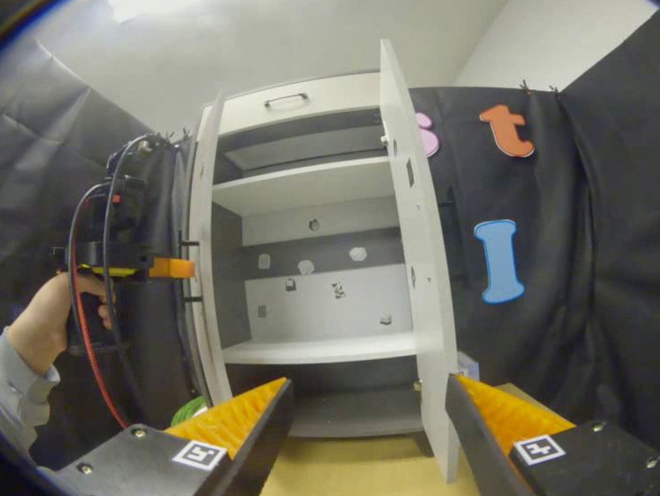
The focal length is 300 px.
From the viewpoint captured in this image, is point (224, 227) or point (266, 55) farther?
point (266, 55)

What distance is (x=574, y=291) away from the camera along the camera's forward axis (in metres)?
0.737

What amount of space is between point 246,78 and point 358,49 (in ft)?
2.807

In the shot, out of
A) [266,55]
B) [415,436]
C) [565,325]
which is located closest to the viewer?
[415,436]

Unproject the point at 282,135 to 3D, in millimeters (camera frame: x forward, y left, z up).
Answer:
(720, 136, 341)

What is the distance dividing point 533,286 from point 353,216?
2.186 ft

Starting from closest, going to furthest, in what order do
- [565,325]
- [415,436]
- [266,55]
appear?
1. [415,436]
2. [565,325]
3. [266,55]

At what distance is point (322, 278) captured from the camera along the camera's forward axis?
87.2 centimetres

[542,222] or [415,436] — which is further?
[542,222]

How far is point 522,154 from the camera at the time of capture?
2.711ft

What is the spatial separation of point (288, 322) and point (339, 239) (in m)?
0.333

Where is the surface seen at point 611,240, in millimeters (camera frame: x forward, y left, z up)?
(626, -942, 47)

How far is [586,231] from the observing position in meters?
0.726

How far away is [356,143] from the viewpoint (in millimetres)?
802

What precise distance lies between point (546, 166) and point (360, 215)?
727 mm

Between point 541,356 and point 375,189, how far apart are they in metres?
0.898

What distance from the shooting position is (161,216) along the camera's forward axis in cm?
103.8

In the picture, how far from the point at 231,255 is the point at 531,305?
998mm

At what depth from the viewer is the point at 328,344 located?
66.2cm

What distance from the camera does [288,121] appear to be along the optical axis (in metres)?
0.652

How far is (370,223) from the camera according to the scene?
2.820 feet

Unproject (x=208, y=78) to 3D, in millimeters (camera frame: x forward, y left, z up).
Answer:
(1667, 953, 1420)

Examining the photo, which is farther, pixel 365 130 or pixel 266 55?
pixel 266 55
